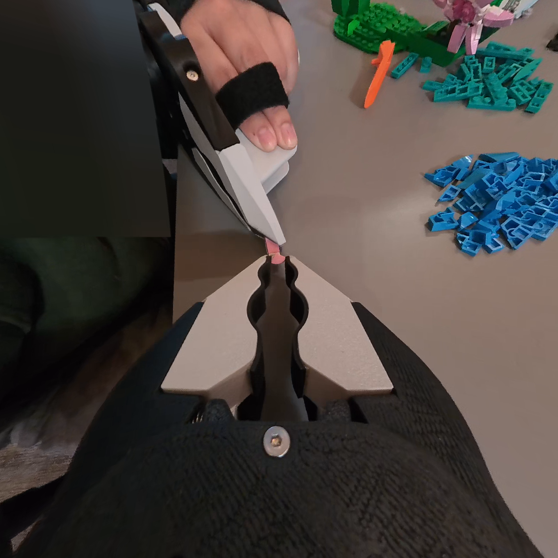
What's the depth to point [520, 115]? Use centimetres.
Its depth is about 18.3 cm.
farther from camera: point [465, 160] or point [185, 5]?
It's point [465, 160].
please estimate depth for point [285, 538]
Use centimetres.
It's about 3.8 cm away.
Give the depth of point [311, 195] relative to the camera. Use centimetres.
About 18.4 cm.
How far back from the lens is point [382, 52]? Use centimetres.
I'd estimate 20.9 cm.
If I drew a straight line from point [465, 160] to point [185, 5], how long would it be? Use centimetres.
Somewhere around 20.5 cm.
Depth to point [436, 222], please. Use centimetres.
Estimated at 16.1 cm.
